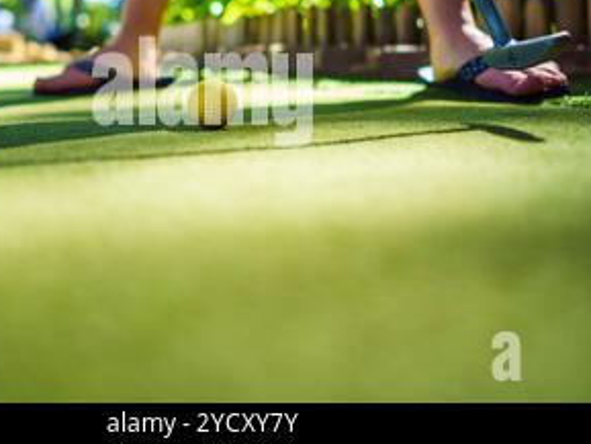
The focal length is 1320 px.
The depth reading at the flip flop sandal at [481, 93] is one hundred eighty-five centimetres.
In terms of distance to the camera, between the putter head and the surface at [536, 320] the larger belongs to the putter head.
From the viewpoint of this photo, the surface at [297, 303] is one hundred eleven centimetres away.
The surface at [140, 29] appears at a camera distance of two hundred twenty centimetres.
